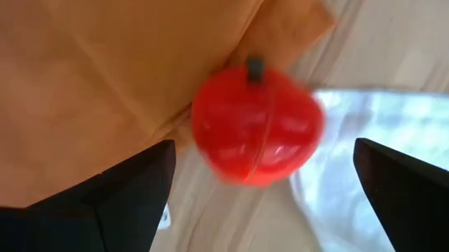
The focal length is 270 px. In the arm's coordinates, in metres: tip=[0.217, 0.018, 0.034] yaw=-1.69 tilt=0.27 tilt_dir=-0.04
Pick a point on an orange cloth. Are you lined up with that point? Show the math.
Orange cloth: at (108, 30)
Going straight down, the gripper lands at: (268, 150)
Gap right in the picture ≈ -0.086 m
Gap up in the picture ≈ 0.055 m
Picture right, in the arm's axes = (cos(yaw), sin(yaw)) = (cos(-1.69), sin(-1.69)) = (-0.119, -0.993)
Picture up, in the arm's axes = (-sin(yaw), cos(yaw)) = (0.993, -0.119)
Move = gap right * picture right + gap up * picture up = -0.086 * (-0.119, -0.993) + 0.055 * (0.993, -0.119) = (0.065, 0.079) m
Target = tip + move = (0.217, 0.018) + (0.065, 0.079) = (0.282, 0.097) m
Length of the move = sqrt(0.065^2 + 0.079^2) = 0.102 m
Lined up (within 0.02 m)? 0.102 >= 0.02, so no
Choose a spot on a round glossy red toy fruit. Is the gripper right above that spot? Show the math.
Round glossy red toy fruit: at (258, 117)
Going straight down, the gripper lands at: (268, 150)
Gap right in the picture ≈ -0.005 m
Gap up in the picture ≈ 0.014 m
Picture right, in the arm's axes = (cos(yaw), sin(yaw)) = (cos(-1.69), sin(-1.69)) = (-0.119, -0.993)
Picture up, in the arm's axes = (-sin(yaw), cos(yaw)) = (0.993, -0.119)
Move = gap right * picture right + gap up * picture up = -0.005 * (-0.119, -0.993) + 0.014 * (0.993, -0.119) = (0.014, 0.003) m
Target = tip + move = (0.217, 0.018) + (0.014, 0.003) = (0.231, 0.021) m
Length of the move = sqrt(0.014^2 + 0.003^2) = 0.014 m
Lined up (within 0.02 m)? 0.014 < 0.02, so yes
